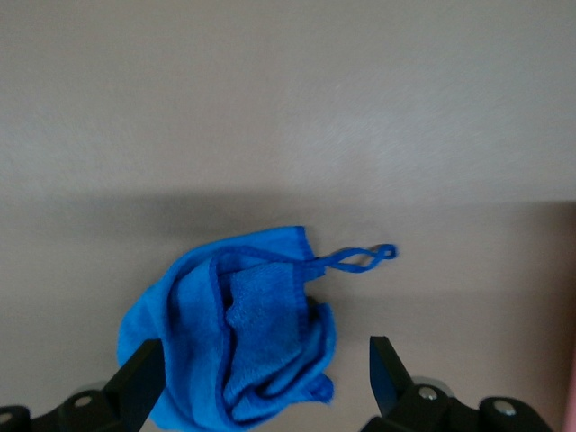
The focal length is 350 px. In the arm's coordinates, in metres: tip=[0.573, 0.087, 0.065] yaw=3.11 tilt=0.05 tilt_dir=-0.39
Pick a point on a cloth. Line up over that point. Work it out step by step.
Cloth: at (238, 337)
Going straight down, the gripper lands at: (271, 324)
Error right in the picture ≈ -0.018 m
Error up in the picture ≈ -0.007 m
Picture right, in the arm's axes = (cos(yaw), sin(yaw)) = (cos(3.11), sin(3.11)) = (-1.000, 0.032)
Picture up, in the arm's axes = (-sin(yaw), cos(yaw)) = (-0.032, -1.000)
Move = error right × picture right + error up × picture up = -0.018 × (-1.000, 0.032) + (-0.007) × (-0.032, -1.000) = (0.018, 0.006) m
Goal = tip + move = (0.573, 0.087) + (0.018, 0.006) = (0.591, 0.093) m
Length of the move = √(0.018² + 0.006²) = 0.019 m
Lined up to begin with (within 0.02 m)? 0.019 < 0.02, so yes
